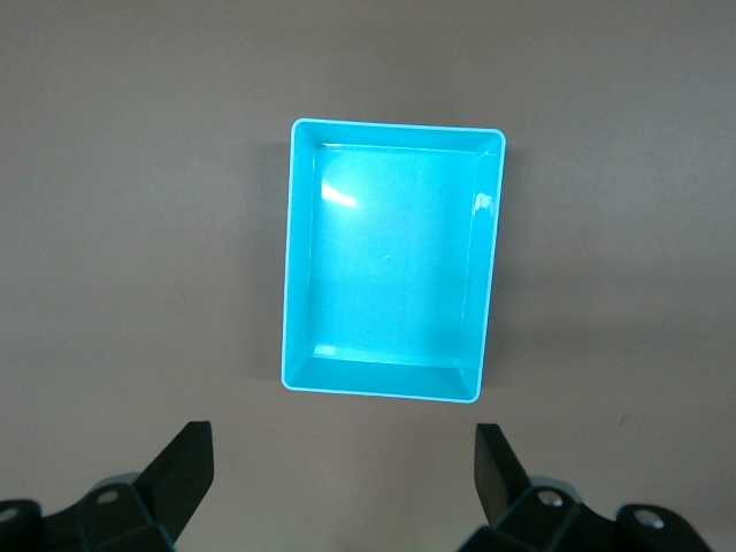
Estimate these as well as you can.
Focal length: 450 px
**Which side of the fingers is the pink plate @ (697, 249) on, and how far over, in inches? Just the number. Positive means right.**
No pink plate visible.

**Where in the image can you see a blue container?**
(300, 252)

